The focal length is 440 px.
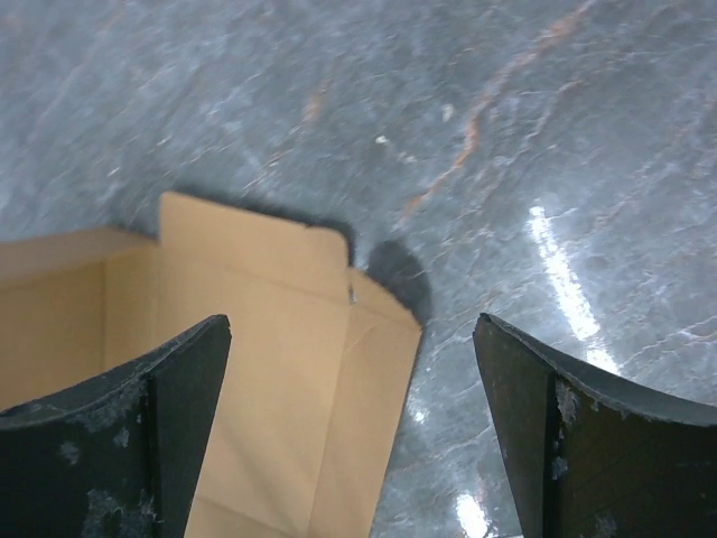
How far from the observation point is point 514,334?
0.118 metres

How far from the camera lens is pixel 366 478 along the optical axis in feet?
1.240

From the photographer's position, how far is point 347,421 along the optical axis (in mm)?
369

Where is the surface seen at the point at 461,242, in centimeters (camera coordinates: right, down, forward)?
(7.3, -1.9, 30.6)

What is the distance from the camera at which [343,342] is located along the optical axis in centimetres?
35.2

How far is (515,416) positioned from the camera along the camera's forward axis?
11.2 cm

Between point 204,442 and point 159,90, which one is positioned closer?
point 204,442

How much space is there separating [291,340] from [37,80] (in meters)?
0.316

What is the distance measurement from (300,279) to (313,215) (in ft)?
0.173

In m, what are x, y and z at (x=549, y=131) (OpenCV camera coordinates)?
(0.121, -0.087, 0.273)

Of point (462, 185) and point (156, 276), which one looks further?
point (156, 276)

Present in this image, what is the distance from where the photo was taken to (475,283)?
0.310 m

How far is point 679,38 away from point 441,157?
5.69 inches

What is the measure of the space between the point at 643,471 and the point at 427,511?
0.353m

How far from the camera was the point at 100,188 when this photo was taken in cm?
38.5

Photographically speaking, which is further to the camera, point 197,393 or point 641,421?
point 197,393

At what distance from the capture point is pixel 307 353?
36.4 cm

